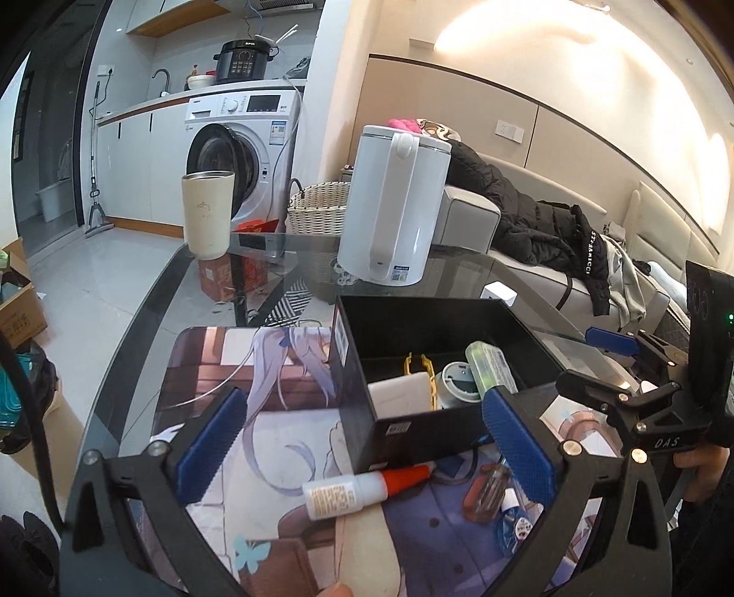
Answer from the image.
Find out if the screwdriver near (486, 492) is farther than 90 mm from the camera
[A] Yes [B] No
Answer: [A] Yes
What's the distance to the surface at (434, 82) from the camera position?
[A] 1179 mm [B] 2160 mm [C] 644 mm
Answer: [A] 1179 mm
Between the cream tumbler near (206, 213) and the screwdriver near (486, 492), what's the distance?
[A] 441 mm [B] 1166 mm [C] 1895 mm [D] 717 mm
Answer: [A] 441 mm
the camera and the white kettle near (394, 202) less than 600 mm apart?
[A] No [B] Yes
Answer: [B] Yes
Kindly provide the distance between the white remote near (399, 394) and the black jacket near (542, 229).
[A] 1698 mm [B] 833 mm [C] 1189 mm [D] 583 mm
Answer: [C] 1189 mm
